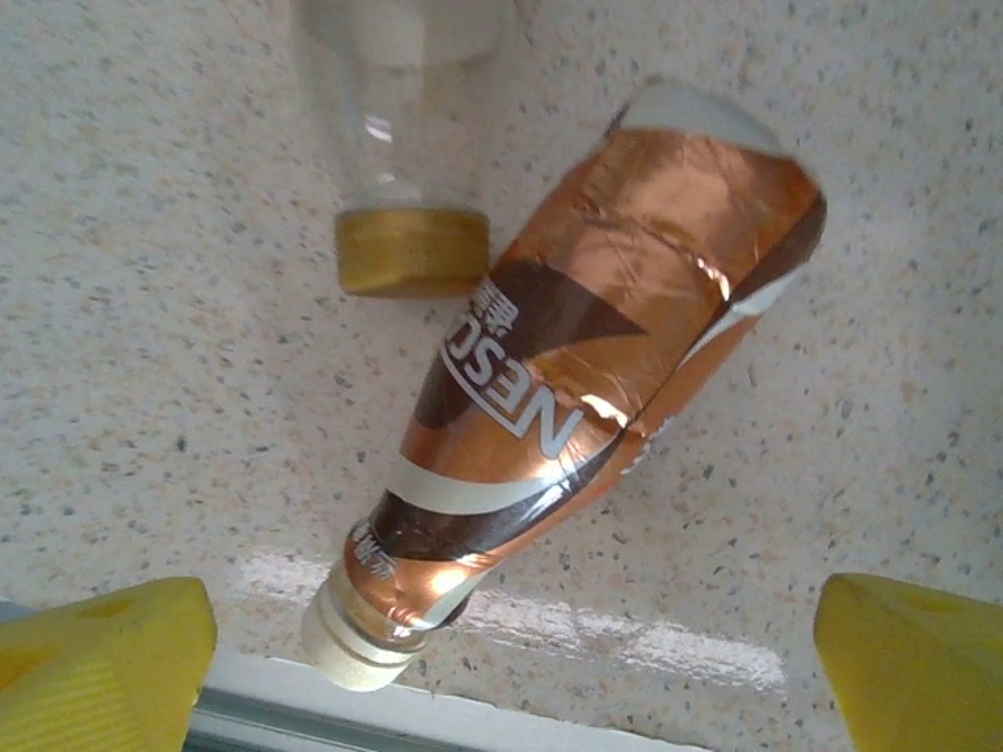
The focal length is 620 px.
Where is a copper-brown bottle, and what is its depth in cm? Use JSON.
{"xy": [580, 361], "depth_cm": 12.0}
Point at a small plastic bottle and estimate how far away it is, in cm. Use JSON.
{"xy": [533, 425], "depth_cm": 12.4}
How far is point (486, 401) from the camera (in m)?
0.126
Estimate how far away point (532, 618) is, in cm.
17.8
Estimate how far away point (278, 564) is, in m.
0.191
